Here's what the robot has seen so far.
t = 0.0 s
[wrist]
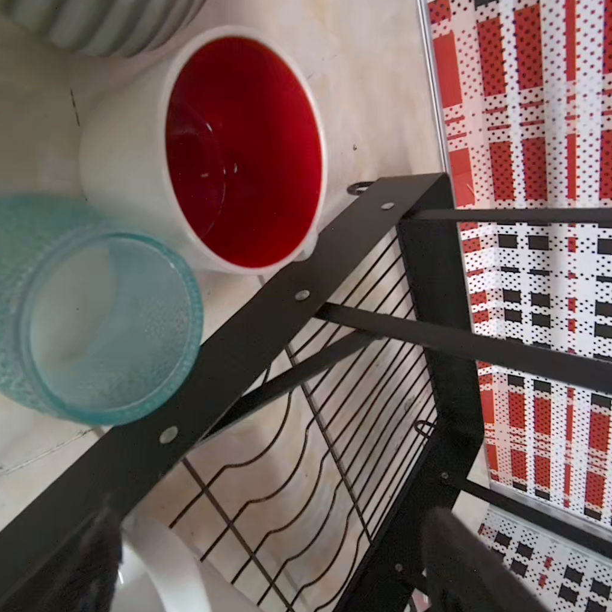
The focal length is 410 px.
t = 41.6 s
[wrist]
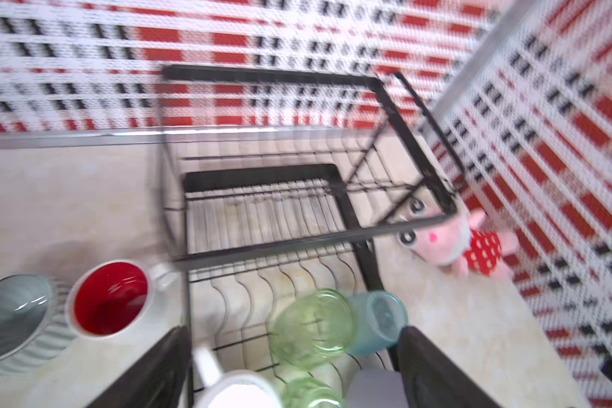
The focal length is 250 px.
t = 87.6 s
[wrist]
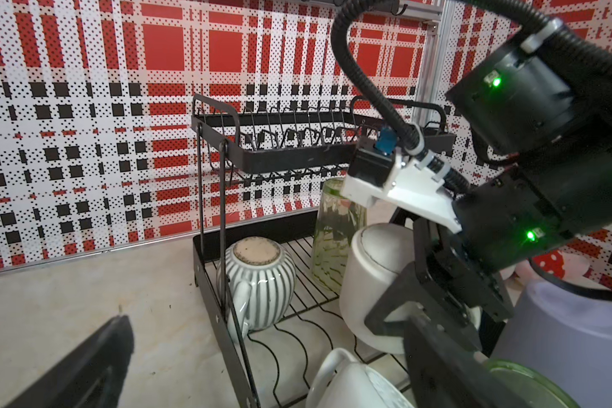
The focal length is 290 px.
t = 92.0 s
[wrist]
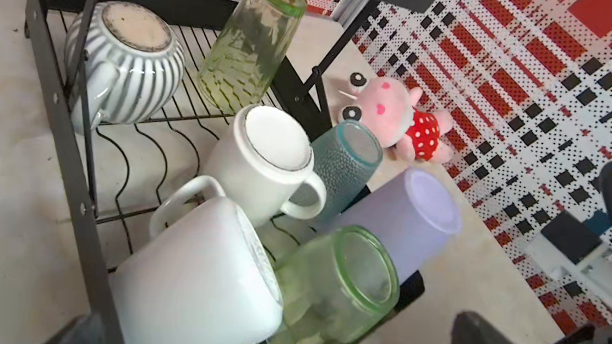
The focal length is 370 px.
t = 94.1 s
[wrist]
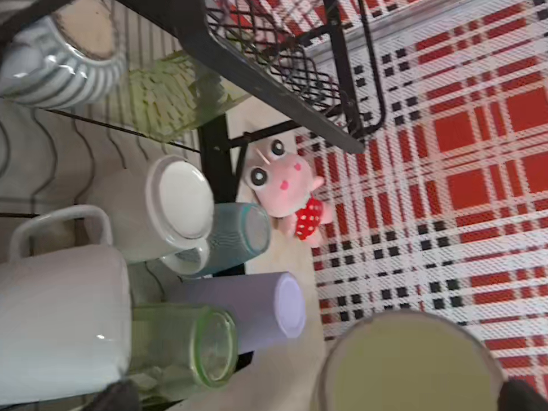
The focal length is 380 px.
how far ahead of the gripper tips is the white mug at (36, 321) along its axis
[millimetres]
Approx. 104 mm.
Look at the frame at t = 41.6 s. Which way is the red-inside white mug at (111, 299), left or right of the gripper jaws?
Left, no doubt.
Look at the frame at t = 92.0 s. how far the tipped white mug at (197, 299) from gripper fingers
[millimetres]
About 133 mm from the tipped white mug at (197, 299).
